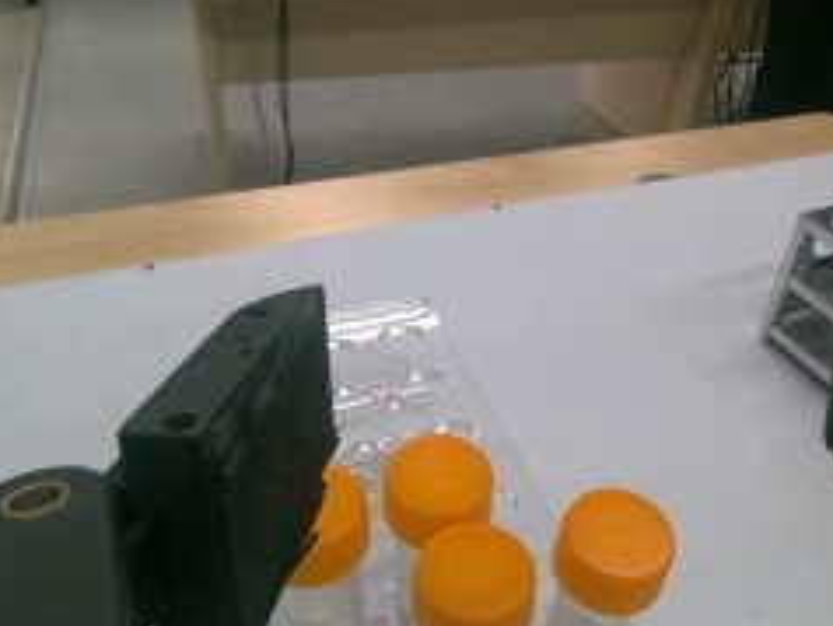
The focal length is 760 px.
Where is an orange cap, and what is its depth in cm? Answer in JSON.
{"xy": [474, 564], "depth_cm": 12.9}
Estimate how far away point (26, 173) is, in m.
1.848
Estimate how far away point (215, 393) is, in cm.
7.3
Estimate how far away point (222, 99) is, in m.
1.528
